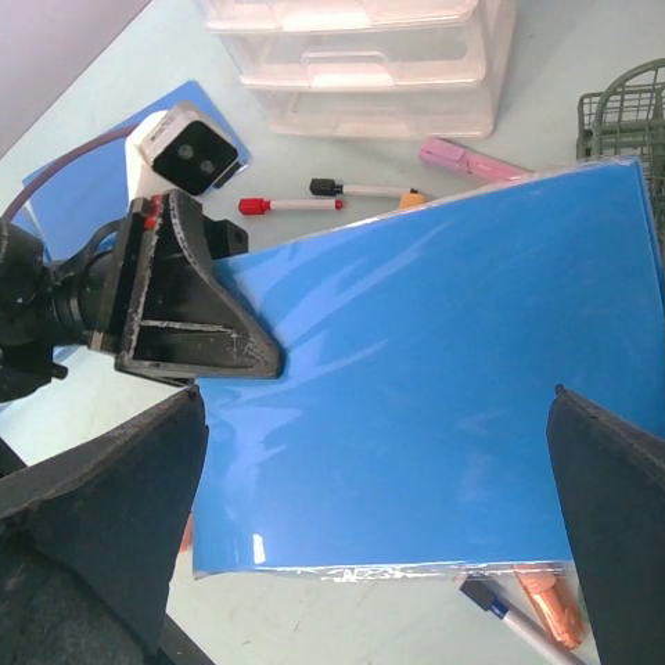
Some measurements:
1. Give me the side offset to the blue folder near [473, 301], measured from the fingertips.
4.0 cm right
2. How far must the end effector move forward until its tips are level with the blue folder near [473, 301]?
8.9 cm
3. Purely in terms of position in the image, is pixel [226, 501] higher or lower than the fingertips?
lower
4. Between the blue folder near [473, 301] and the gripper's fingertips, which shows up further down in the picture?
the gripper's fingertips
